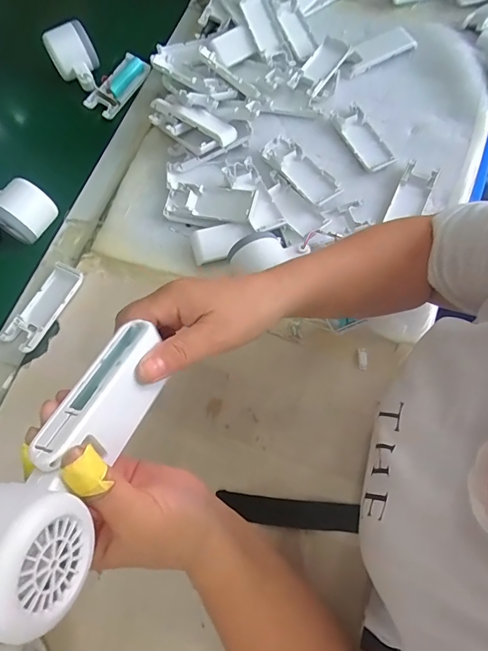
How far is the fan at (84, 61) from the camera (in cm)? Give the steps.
Endpoints: (42, 34), (135, 91)
True size ~ 14.7 cm
Apparent size = sqrt((135 - 42)**2 + (91 - 34)**2) = 109 px
Focal length ~ 420 px
Depth = focal length * true size / apparent size = 420 * 14.7 / 109 = 56.6 cm
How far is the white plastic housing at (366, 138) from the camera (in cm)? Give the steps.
Endpoints: (334, 111), (377, 171)
True size ~ 9.3 cm
Apparent size = sqrt((377 - 334)**2 + (171 - 111)**2) = 74 px
Depth = focal length * true size / apparent size = 420 * 9.3 / 74 = 52.8 cm
